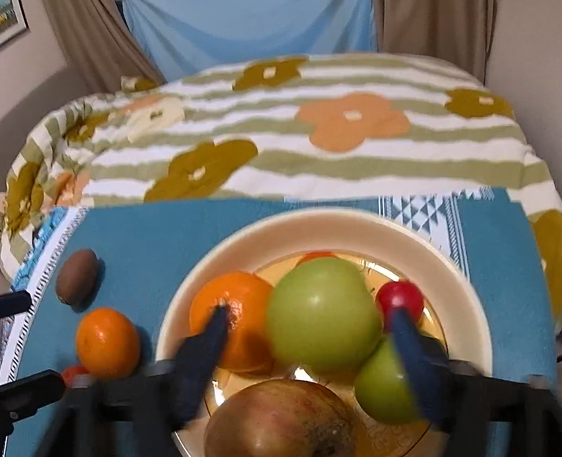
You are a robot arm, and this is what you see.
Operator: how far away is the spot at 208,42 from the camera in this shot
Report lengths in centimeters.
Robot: 121.6
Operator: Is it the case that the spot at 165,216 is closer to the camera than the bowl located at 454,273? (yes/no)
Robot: No
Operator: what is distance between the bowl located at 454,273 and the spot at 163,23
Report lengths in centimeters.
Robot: 167.6
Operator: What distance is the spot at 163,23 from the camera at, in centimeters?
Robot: 112.4
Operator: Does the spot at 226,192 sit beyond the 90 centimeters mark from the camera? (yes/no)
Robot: No
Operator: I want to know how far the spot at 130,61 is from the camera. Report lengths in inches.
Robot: 49.3
